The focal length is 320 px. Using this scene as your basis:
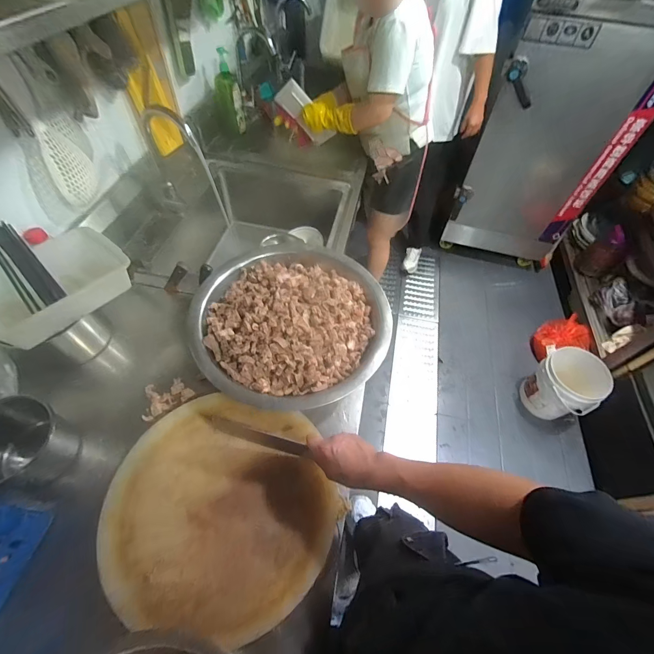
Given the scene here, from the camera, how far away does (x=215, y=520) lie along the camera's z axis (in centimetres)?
56.6

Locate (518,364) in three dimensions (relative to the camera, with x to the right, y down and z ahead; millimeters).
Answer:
(995, 200, 1606)

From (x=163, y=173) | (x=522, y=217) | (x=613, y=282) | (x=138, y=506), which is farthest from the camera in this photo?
(x=522, y=217)

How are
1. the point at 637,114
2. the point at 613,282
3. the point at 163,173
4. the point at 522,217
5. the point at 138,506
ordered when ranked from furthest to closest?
1. the point at 522,217
2. the point at 613,282
3. the point at 637,114
4. the point at 163,173
5. the point at 138,506

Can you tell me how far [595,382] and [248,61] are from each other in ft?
6.68

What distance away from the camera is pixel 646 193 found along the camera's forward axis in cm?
140.2

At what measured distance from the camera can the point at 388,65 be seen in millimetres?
999

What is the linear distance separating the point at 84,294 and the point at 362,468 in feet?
2.16

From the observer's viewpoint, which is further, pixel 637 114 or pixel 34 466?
pixel 637 114

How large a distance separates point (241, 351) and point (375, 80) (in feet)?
3.22

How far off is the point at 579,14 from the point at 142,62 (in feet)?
4.68

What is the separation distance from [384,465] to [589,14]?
64.31 inches

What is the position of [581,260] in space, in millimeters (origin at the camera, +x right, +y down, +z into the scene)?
(1436, -367, 1766)

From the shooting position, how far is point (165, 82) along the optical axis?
3.230ft

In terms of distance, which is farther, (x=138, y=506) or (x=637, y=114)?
(x=637, y=114)

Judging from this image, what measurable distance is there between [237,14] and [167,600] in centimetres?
186.5

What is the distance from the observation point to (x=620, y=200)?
1545 millimetres

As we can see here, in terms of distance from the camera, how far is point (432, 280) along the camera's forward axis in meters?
1.95

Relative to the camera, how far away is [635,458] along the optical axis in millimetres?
1131

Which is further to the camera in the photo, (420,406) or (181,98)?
(420,406)

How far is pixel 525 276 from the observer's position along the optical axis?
1.95 metres

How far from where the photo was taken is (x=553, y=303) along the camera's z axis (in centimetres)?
184.7

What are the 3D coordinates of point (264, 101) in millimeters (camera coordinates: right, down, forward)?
(-275, -999, 1458)
